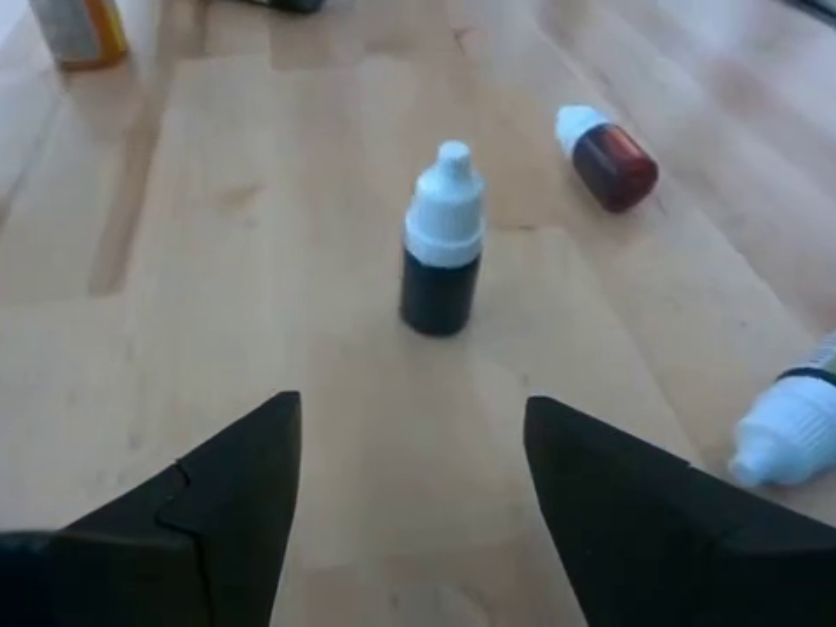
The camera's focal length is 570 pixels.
Horizontal alignment with the green-labelled bottle at (829, 410) requires moving which way, left or right? Tell me briefly. The green-labelled bottle at (829, 410) lies to the gripper's right.
What's the lateral misalignment of the red-brown bottle at (606, 157) relative to the jaws? Use cm. Use a full sentence. Relative to the jaws, the side-to-side position of the red-brown bottle at (606, 157) is 6.4 cm right.
To aim at the white cap, where should the TCP go, across and up or down? Use cm. Use a full sentence. Aligning the claw with the white cap in the gripper frame takes 0.7 cm right and 2.8 cm up.
What distance along the pointing axis separates the jaws from the white cap? Use cm. Use a full sentence. Moving straight along its axis, the tool tip reaches the level of the white cap after 2.5 cm.
If the end effector travels 3.3 cm straight along where it's pointed, does it stop short of the red-brown bottle at (606, 157)? Answer yes or no. yes
Could you estimate how far the green-labelled bottle at (829, 410) is from the camera? Use cm. Use a full sentence. The green-labelled bottle at (829, 410) lies at roughly 10.7 cm from the camera.
